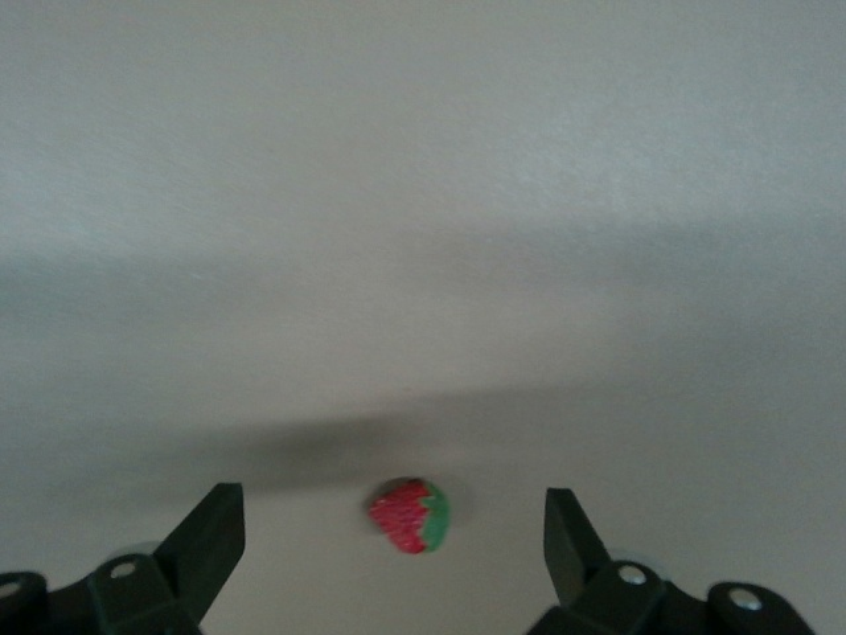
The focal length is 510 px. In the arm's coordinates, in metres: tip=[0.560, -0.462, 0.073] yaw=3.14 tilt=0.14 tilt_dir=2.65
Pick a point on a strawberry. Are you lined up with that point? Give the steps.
Strawberry: pixel (413, 515)
Where the gripper would land: (385, 432)
Error right in the picture ≈ 0.010 m
Error up in the picture ≈ -0.032 m
Picture right, in the arm's axes = (cos(yaw), sin(yaw)) = (cos(3.14), sin(3.14)) = (-1.000, 0.002)
Picture up, in the arm's axes = (-sin(yaw), cos(yaw)) = (-0.002, -1.000)
Move = error right × picture right + error up × picture up = 0.010 × (-1.000, 0.002) + (-0.032) × (-0.002, -1.000) = (-0.010, 0.032) m
Goal = tip + move = (0.560, -0.462) + (-0.010, 0.032) = (0.550, -0.430) m
Distance to move = √((-0.010)² + 0.032²) = 0.034 m
Lined up (within 0.02 m)? 0.034 ≥ 0.02, so no
